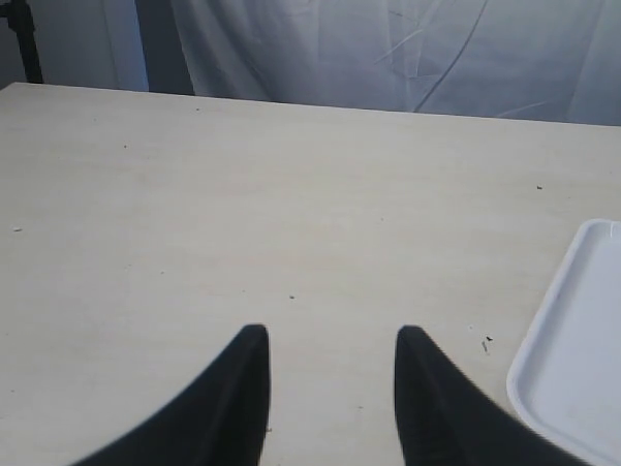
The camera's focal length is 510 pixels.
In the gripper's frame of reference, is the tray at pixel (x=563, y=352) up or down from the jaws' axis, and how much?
The gripper's vertical error to the tray at pixel (x=563, y=352), expressed in its own frame, is 0.116 meters down.
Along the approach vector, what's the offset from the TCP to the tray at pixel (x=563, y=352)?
The approach-axis offset between the TCP and the tray at pixel (x=563, y=352) is 0.172 meters.
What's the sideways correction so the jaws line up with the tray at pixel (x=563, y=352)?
Compared with the fingertips, the tray at pixel (x=563, y=352) sits off to the side by 0.145 meters right.
